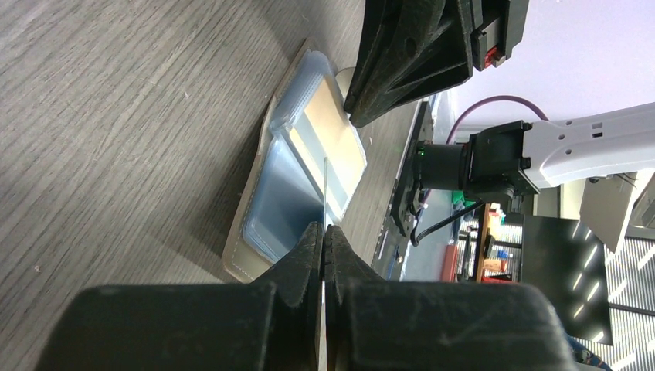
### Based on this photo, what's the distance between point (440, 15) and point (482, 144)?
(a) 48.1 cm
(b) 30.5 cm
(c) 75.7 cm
b

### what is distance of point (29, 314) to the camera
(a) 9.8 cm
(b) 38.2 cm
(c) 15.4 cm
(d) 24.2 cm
a

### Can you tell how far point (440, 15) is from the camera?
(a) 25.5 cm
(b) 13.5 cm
b

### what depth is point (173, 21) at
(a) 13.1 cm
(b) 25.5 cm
a

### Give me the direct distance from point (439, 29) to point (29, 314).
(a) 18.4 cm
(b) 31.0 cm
a

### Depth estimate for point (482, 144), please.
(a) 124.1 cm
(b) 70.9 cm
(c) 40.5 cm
c

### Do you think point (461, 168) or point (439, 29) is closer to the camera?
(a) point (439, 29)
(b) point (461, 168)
a

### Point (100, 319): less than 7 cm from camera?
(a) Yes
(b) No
a

